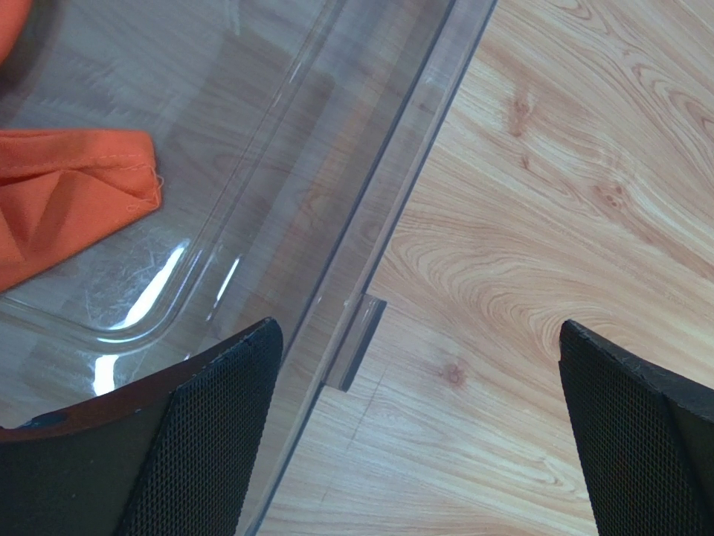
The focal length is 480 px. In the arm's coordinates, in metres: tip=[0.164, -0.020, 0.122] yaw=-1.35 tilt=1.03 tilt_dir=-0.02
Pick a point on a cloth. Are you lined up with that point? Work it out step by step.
Cloth: pixel (43, 188)
Where the gripper would land if lowered vertically: (338, 328)
Error right in the picture ≈ -0.125 m
Error up in the picture ≈ 0.053 m
Picture right, in the arm's axes = (cos(yaw), sin(yaw)) = (cos(-1.35), sin(-1.35)) = (0.219, -0.976)
Picture up, in the arm's axes = (-sin(yaw), cos(yaw)) = (0.976, 0.219)
Move = error right × picture right + error up × picture up = -0.125 × (0.219, -0.976) + 0.053 × (0.976, 0.219) = (0.024, 0.134) m
Target = tip + move = (0.164, -0.020) + (0.024, 0.134) = (0.188, 0.114) m
Length of the move = √(0.024² + 0.134²) = 0.136 m
Lined up (within 0.02 m)? 0.136 ≥ 0.02, so no
